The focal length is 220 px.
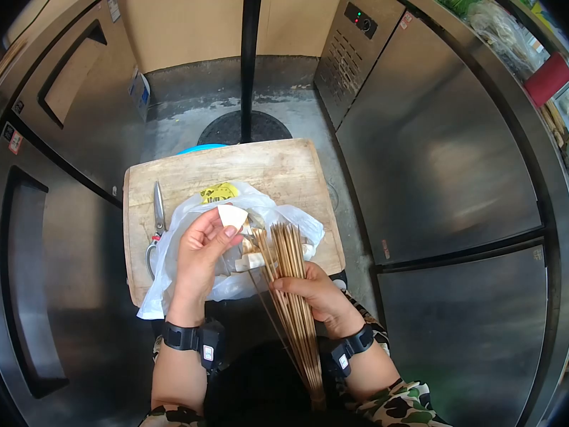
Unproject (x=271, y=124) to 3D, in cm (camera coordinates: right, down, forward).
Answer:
(-5.8, -39.9, 92.9)

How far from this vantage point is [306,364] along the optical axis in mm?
297

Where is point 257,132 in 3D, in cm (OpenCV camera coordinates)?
(-11.6, -35.7, 91.3)

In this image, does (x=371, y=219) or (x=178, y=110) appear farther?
(x=178, y=110)

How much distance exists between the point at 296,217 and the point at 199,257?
0.208 m

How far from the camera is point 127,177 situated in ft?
1.419

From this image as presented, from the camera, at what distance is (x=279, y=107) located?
3.368ft

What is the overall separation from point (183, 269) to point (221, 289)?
132mm

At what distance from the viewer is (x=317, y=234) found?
0.420 m

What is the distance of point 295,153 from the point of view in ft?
1.700

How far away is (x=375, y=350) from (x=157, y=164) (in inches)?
23.02

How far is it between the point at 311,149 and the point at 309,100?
0.700 m

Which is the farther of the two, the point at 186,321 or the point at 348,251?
the point at 348,251

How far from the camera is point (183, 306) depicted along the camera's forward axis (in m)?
0.243

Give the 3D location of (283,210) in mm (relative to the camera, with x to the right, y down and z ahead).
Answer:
(-2, -6, 412)

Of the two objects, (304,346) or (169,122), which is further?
(169,122)

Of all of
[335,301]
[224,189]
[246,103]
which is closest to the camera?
[335,301]

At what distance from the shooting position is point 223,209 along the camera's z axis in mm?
283

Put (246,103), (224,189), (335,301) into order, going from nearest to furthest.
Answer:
(335,301) < (224,189) < (246,103)

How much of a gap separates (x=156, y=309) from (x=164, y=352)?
0.078 metres

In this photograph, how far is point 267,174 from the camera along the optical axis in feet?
1.611

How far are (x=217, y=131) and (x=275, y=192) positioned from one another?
0.569 meters

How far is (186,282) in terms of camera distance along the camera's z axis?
24.6cm
